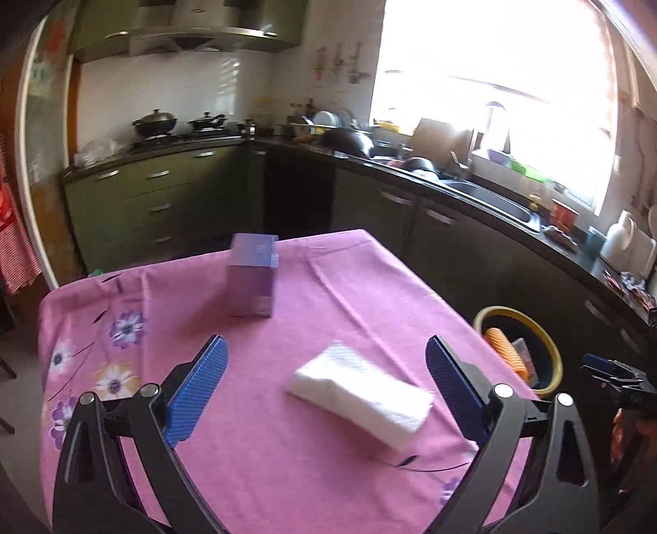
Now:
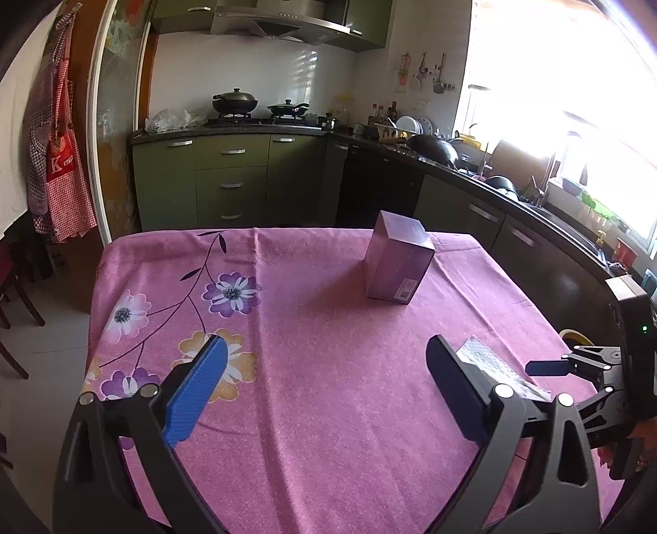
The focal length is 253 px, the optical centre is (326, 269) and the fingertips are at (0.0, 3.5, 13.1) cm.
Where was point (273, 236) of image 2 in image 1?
[157, 273]
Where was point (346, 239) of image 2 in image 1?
[219, 263]
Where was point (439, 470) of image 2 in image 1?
[282, 473]
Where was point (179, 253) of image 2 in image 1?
[90, 300]
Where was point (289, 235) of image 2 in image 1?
[170, 270]
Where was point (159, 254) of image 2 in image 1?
[77, 303]
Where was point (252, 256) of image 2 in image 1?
[141, 293]
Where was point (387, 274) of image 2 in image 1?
[238, 295]
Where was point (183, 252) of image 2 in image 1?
[93, 299]
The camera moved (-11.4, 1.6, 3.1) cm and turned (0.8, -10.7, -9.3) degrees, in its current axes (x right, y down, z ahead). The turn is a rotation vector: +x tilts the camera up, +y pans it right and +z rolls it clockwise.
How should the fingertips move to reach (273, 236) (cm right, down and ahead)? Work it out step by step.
Match in image 1: (157, 273)
Lens distortion: too large to triangulate
Depth by eye ≈ 31.8 cm
Right of the camera = (x - centre x) · depth / focal length = (273 - 326) · 31.8 / 253 = -6.7 cm
Down from the camera = (y - centre y) · depth / focal length = (236 - 269) · 31.8 / 253 = -4.1 cm
From the fingertips = (right, down, depth) - fingertips = (-6.7, -4.1, 31.8) - (0.0, 3.5, 13.1) = (-6.7, -7.6, 18.7) cm
Between the fingers? no
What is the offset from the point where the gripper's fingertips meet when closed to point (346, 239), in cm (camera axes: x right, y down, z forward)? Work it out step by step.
Match in image 1: (219, 263)
Lens distortion: too large to triangulate
Depth by eye ≈ 34.5 cm
Right of the camera = (x - centre x) · depth / focal length = (346 - 326) · 34.5 / 253 = 2.7 cm
Down from the camera = (y - centre y) · depth / focal length = (239 - 269) · 34.5 / 253 = -4.1 cm
From the fingertips = (right, down, depth) - fingertips = (2.7, -4.1, 34.5) - (0.0, 3.5, 13.1) = (2.7, -7.6, 21.4) cm
Between the fingers? no
